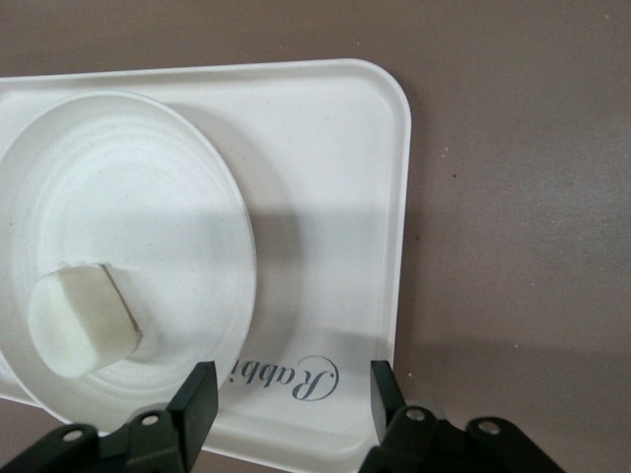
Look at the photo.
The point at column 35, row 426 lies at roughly 0.277m from the camera.
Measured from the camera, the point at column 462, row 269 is 0.193m away.
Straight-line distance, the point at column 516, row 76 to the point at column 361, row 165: 0.085m.
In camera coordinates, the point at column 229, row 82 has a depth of 0.220m.
